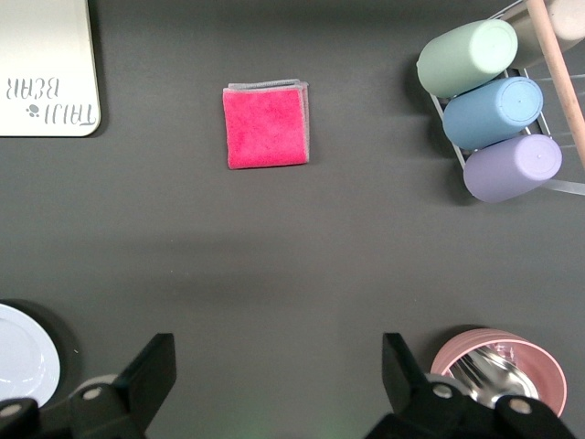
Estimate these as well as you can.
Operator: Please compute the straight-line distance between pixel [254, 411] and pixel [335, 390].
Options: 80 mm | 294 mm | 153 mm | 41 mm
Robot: 153 mm
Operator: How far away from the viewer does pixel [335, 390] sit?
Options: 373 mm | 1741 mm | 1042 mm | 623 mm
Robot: 623 mm
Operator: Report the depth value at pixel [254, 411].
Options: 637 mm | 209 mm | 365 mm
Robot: 637 mm
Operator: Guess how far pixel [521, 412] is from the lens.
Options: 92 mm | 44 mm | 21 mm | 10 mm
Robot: 92 mm
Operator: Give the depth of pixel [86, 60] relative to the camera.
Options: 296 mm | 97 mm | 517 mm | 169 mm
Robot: 517 mm
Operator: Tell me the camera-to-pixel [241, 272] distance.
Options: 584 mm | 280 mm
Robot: 584 mm
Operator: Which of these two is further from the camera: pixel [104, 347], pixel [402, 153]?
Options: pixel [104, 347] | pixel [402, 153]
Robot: pixel [104, 347]
